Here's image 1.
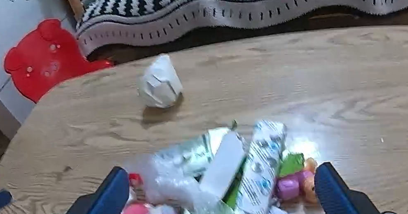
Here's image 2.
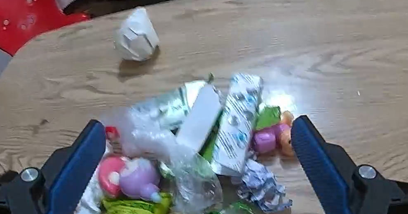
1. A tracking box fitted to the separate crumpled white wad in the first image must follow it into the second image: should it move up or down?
up
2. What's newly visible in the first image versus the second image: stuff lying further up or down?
up
